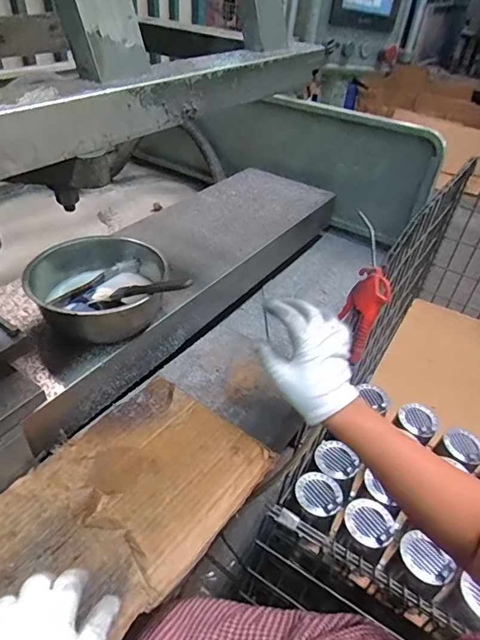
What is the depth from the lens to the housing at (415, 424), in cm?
94.7
